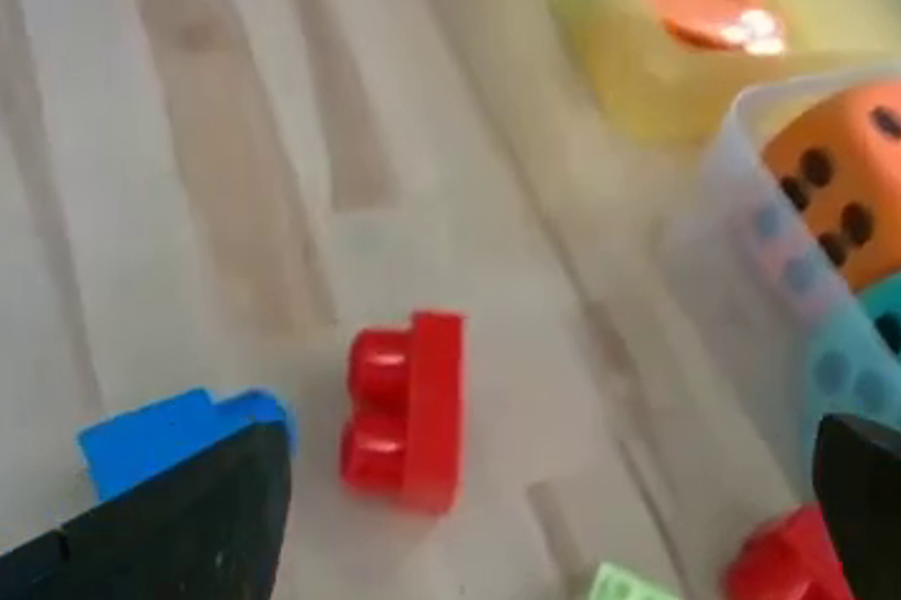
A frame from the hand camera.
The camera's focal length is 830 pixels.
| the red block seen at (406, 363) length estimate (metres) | 0.063 |
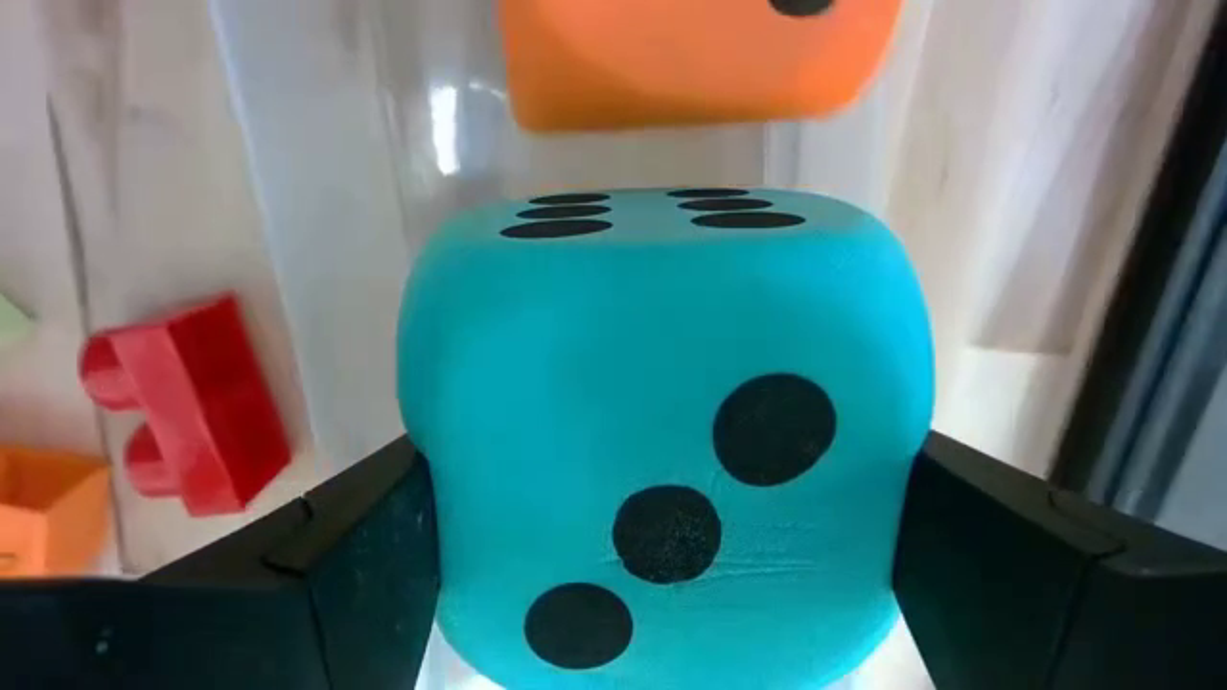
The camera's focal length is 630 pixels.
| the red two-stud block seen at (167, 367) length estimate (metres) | 0.061 |
